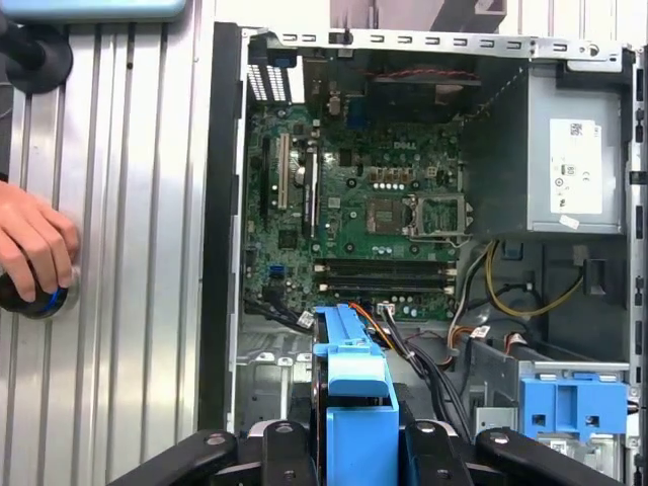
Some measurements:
Q: In three-dimensional space, how far apart are the spot at [584, 175] and the spot at [233, 29], in m?
A: 0.306 m
Q: How far does the spot at [22, 27] lie from the point of view of this shot, in m?
A: 0.468 m
Q: Need depth of the spot at [126, 245] from the camera. Report lengths in m.
A: 0.478 m
Q: How far is the spot at [130, 377] from me, looking through this camera, in m?
A: 0.471 m
Q: I want to know how far the spot at [335, 191] is from the camera. Report lengths in m.
A: 0.465 m
